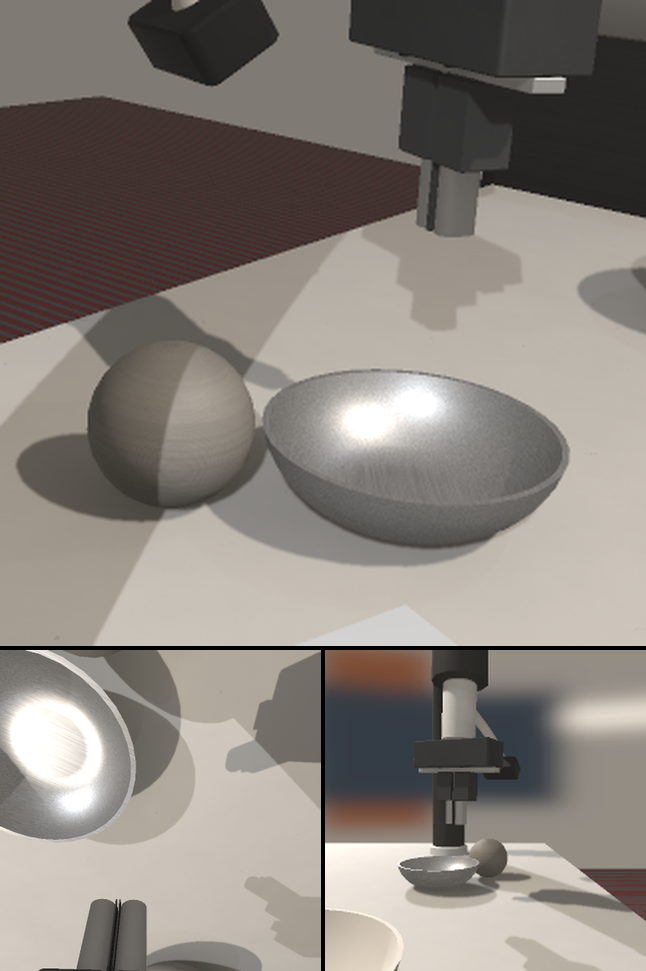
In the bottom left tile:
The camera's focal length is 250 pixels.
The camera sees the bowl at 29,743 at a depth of 17 centimetres.
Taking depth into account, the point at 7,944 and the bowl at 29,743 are 31 centimetres apart.
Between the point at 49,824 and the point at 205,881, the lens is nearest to the point at 49,824.
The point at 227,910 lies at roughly 29 centimetres from the camera.
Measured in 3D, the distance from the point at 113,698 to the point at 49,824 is 10 centimetres.
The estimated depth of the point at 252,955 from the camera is 36 centimetres.
